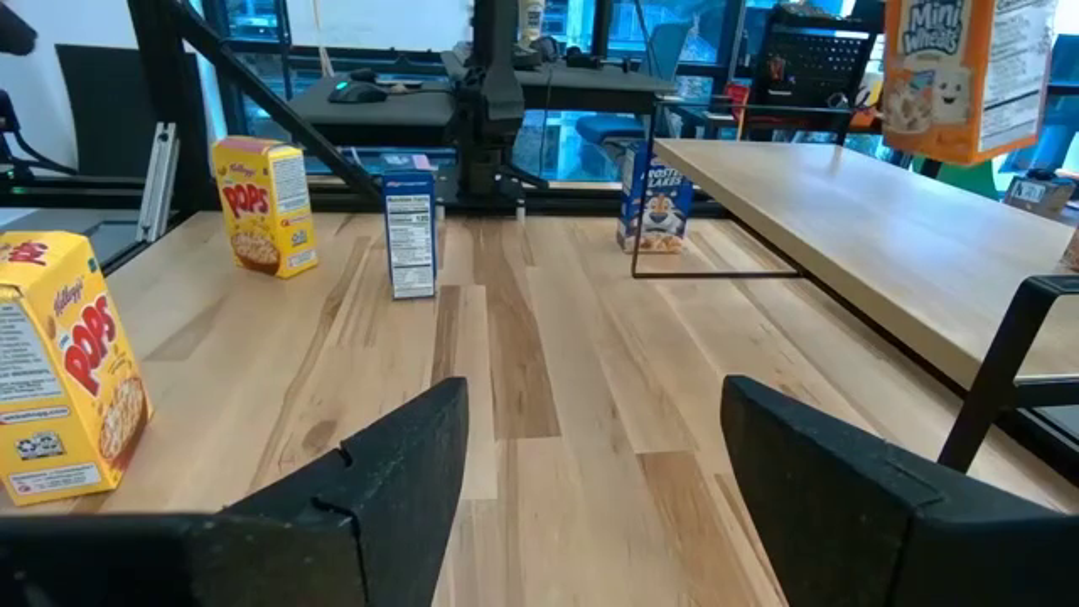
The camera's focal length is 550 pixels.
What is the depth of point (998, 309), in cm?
22.4
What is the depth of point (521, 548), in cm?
27.9
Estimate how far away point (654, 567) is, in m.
0.274
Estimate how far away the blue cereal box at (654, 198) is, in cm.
63.8
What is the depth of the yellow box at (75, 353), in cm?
29.1
